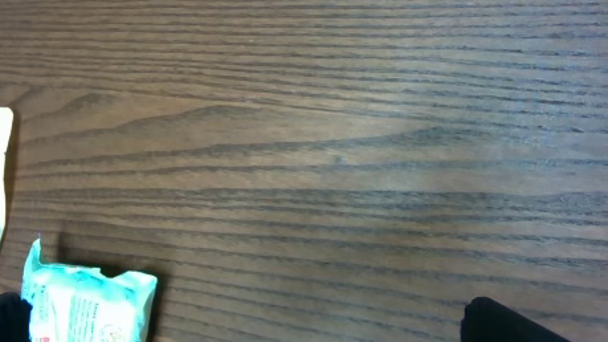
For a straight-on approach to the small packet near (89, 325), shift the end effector 8 cm left and 8 cm down.
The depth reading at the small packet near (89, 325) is 20 cm.
